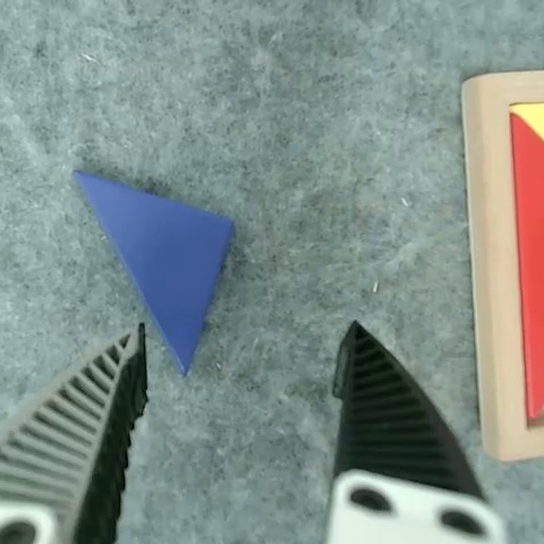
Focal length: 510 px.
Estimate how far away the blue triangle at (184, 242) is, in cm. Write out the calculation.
Real size ≈ 3.3 cm
Edges: (129, 273), (229, 218)
Size in pixels = √((229 − 129)² + (273 − 218)²) = 114 px
Distance = focal length × real size / size in pixels = 510 × 3.3 / 114 = 14.8 cm
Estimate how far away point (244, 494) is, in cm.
16.1
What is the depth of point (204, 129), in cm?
15.6
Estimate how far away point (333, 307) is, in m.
0.163
